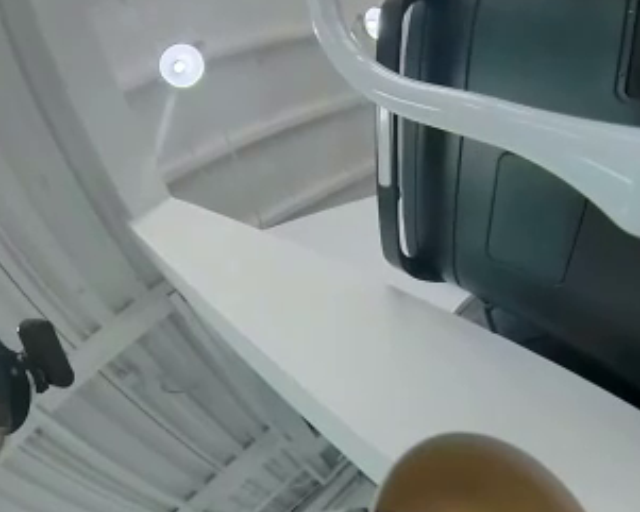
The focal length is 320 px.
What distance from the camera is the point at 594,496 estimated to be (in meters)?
0.182

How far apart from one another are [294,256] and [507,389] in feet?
1.717

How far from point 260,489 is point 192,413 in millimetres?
1453

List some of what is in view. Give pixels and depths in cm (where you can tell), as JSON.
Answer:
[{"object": "curved white faucet", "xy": [502, 117], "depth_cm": 9.0}, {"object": "bowl", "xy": [466, 485], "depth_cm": 10.2}, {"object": "black machine", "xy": [577, 62]}]

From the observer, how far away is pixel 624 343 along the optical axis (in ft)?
0.962

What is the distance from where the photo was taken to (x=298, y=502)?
10.774 ft

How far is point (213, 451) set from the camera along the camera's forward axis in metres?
2.476

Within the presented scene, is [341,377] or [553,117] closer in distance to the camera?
[553,117]

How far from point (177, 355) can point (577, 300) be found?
90.79 inches

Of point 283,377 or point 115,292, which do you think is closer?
point 283,377

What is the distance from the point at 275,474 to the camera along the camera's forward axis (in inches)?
117.09

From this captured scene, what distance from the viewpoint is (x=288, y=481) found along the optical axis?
3.121 meters

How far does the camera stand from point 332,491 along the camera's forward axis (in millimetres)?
3160

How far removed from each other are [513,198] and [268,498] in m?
3.920

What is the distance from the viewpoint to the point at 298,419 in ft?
8.939

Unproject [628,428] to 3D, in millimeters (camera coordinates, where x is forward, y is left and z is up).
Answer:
(224, -350, -171)

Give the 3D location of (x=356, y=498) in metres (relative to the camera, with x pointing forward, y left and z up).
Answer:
(3.009, -0.334, -2.788)

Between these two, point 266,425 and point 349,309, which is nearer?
point 349,309
